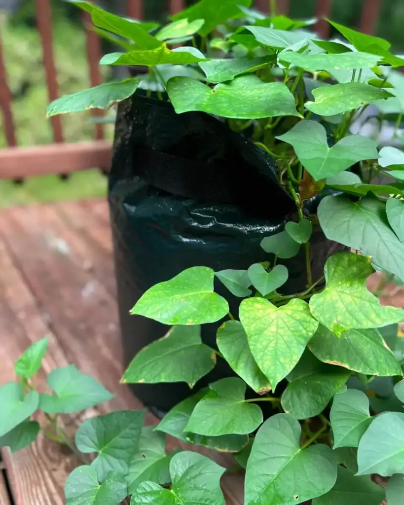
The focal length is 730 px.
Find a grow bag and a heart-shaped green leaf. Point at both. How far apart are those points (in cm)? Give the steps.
Grow bag: pixel (189, 217), depth ≈ 95.0 cm
Heart-shaped green leaf: pixel (233, 98), depth ≈ 80.9 cm
Offset across the image ≈ 13.6 cm
Depth offset = 95.0 − 80.9 = 14.1 cm
Total distance = √(offset across the image² + depth offset²) = √(13.6² + 14.1²) = 19.6 cm
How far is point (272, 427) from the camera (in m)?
0.84
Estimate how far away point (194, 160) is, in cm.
94.3
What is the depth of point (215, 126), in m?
0.92
